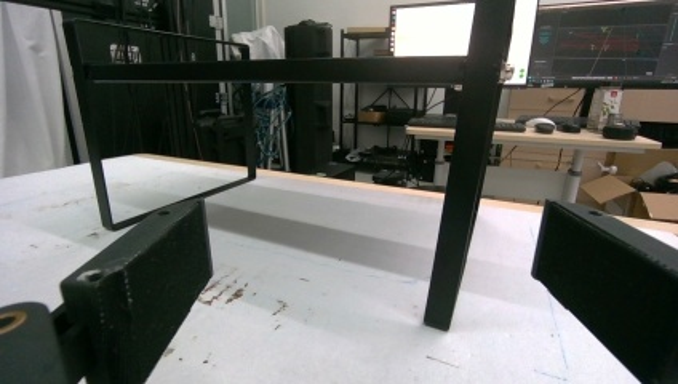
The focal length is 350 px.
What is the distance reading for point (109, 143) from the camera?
1834 millimetres

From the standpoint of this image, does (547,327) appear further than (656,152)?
No

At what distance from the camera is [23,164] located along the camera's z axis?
1441mm

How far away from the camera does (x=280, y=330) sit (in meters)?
0.197

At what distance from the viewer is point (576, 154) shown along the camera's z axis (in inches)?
58.75

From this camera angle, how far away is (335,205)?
0.393m

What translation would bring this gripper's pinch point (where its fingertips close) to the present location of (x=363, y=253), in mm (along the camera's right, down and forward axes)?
(12, 45, 173)

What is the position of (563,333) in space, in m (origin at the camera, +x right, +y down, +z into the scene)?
(0.128, 0.081, 0.196)

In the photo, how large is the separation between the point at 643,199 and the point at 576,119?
0.546 m

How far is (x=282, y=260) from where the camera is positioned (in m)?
0.274

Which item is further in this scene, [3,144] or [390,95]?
[390,95]

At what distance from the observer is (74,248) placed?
0.944 ft

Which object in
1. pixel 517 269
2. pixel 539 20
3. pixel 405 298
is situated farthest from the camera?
pixel 539 20

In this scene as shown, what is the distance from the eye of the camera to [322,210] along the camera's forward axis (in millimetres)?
381

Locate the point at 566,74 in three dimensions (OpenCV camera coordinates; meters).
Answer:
(0.907, -0.464, 1.371)

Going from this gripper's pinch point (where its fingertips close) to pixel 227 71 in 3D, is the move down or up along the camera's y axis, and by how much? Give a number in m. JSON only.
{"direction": "up", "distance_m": 0.083}

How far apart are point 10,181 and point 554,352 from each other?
640 mm

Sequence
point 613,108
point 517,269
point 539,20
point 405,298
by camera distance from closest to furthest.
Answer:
point 405,298, point 517,269, point 613,108, point 539,20

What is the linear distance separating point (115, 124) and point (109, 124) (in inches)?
1.94

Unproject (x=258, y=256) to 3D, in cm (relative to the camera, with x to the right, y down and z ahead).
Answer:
(-6.4, 5.3, 27.8)

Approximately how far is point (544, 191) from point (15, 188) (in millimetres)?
1821

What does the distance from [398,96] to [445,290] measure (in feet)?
10.382

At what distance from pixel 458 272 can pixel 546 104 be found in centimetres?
224.9

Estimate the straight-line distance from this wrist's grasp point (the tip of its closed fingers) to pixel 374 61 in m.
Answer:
0.098

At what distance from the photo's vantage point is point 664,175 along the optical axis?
5.786 ft

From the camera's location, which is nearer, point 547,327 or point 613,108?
point 547,327

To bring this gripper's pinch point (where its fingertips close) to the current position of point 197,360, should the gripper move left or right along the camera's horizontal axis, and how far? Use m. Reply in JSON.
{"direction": "left", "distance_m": 0.080}
